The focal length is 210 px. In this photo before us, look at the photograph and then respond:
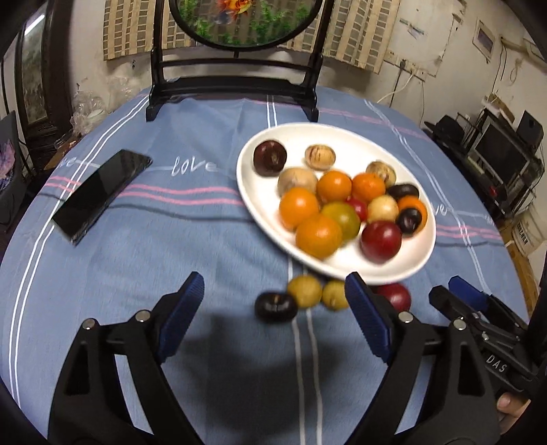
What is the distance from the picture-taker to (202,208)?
20.5 cm

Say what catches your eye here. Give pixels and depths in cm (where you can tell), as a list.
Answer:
- white plate [248, 192]: 19.4 cm
- dark fruit [276, 307]: 13.7 cm
- black stand [236, 86]: 38.2 cm
- red fruit [393, 296]
- black phone [103, 195]: 18.9 cm

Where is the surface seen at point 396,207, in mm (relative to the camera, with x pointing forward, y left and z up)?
(200, -134, 11)

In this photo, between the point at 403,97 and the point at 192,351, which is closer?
the point at 192,351

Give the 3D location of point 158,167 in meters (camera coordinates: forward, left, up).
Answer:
(0.239, 0.150, 0.064)

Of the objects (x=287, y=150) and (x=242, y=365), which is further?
(x=287, y=150)

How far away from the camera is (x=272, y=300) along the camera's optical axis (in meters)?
0.139

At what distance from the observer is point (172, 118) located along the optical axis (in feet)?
1.078

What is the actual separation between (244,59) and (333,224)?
38.7cm

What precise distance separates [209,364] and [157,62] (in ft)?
1.618

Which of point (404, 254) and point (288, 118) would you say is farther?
point (288, 118)

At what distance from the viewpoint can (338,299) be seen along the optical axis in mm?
151

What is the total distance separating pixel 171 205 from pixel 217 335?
0.455 feet

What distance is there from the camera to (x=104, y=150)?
0.241m

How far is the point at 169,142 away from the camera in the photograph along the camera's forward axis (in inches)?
10.85

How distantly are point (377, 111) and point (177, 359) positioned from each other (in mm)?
667

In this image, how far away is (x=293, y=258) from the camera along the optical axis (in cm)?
18.1

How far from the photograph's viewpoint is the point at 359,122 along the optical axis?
0.418 meters
